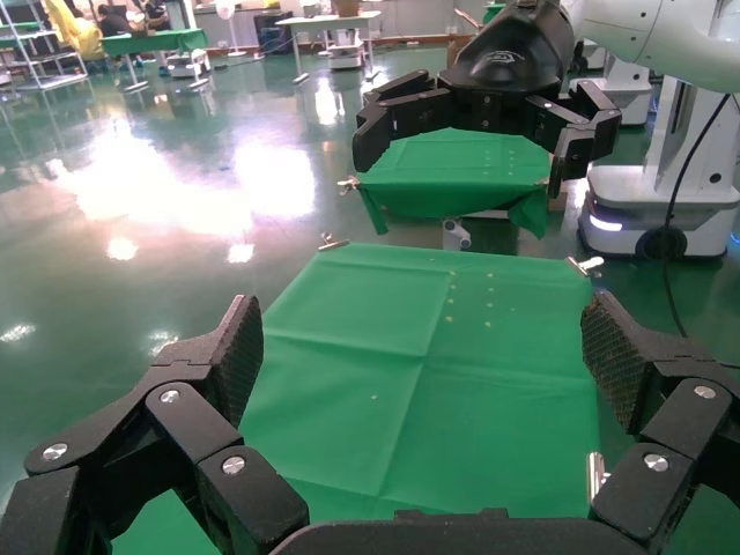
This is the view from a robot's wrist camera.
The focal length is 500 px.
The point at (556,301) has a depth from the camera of 97 cm.
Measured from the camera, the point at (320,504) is 61 cm away.
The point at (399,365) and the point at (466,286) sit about 27 cm from each other.
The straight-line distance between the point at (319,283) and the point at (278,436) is 38 cm.
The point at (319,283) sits 102 cm from the camera.
